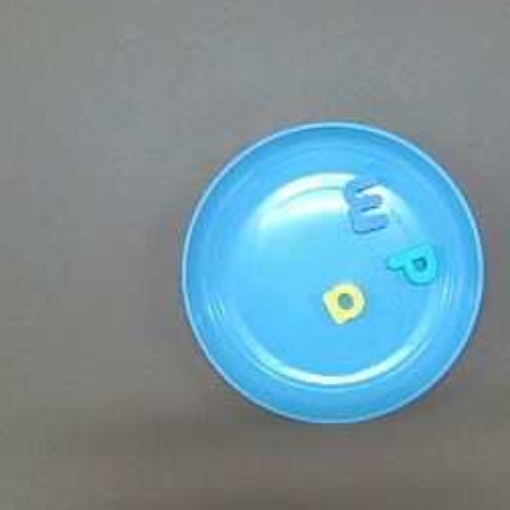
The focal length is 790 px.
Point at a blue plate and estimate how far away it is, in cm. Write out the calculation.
Position in the image: (270, 276)
Edge pixels: (181, 273), (484, 273)
Size in pixels = 484 − 181 = 303 px
Physical size ≈ 19.9 cm
Depth = focal length × physical size / size in pixels = 790 × 19.9 / 303 = 51.9 cm
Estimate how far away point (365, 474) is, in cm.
55.7
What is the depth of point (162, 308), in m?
0.54
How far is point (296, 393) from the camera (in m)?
0.53
